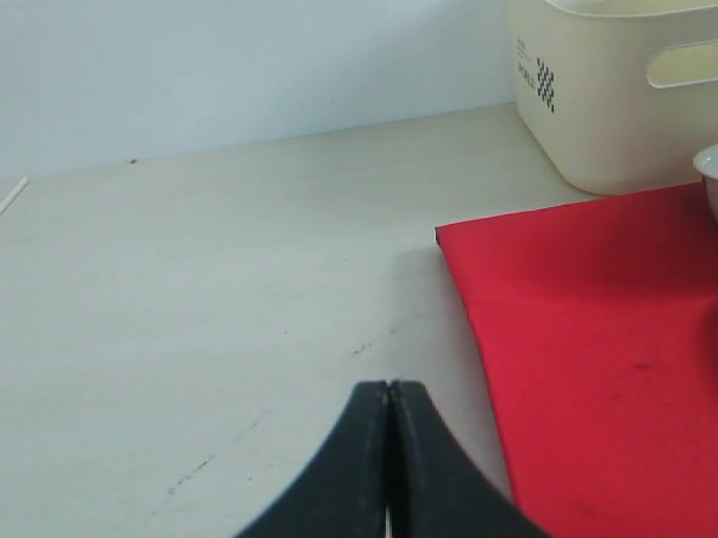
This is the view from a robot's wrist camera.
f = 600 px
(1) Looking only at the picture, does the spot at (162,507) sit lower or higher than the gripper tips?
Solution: lower
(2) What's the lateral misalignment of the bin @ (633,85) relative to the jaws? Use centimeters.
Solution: right 16.7
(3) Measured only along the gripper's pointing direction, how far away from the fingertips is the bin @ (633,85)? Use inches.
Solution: 13.0
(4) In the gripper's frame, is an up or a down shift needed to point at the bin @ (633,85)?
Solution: up
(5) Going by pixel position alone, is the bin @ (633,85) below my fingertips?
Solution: no
